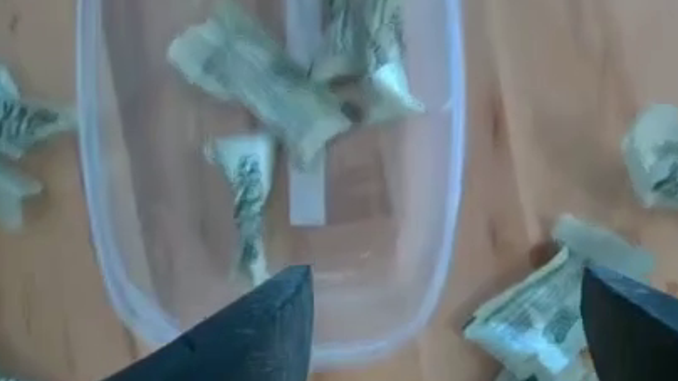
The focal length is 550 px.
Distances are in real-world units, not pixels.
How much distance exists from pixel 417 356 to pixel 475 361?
0.067ft

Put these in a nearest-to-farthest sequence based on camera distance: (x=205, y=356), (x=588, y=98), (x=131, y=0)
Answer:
1. (x=205, y=356)
2. (x=588, y=98)
3. (x=131, y=0)

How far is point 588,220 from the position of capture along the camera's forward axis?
6.95 inches

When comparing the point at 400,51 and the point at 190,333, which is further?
the point at 400,51

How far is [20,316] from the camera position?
0.669 ft

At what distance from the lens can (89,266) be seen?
0.656ft

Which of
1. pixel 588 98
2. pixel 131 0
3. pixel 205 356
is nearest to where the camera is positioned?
pixel 205 356

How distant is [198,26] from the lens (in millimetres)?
193

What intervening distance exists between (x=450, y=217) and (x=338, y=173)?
41 mm

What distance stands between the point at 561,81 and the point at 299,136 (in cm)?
9.0

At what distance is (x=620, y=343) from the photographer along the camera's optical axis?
8.5cm

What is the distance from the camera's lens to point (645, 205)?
0.173 meters

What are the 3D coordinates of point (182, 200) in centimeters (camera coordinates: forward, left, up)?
(19.5, 5.3, -0.3)

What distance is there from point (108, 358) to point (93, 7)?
0.122 m

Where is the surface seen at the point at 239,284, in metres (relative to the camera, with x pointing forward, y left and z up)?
(0.193, 0.034, -0.033)

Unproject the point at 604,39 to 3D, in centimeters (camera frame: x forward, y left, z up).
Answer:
(17.5, -9.0, 5.1)

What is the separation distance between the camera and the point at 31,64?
0.662 ft

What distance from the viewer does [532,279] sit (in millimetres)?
176

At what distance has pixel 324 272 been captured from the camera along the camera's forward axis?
18.9 centimetres

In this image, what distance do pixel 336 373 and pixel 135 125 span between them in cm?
11.1

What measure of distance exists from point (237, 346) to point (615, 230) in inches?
5.84

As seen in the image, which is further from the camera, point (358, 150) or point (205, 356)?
point (358, 150)

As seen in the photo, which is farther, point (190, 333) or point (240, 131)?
point (240, 131)
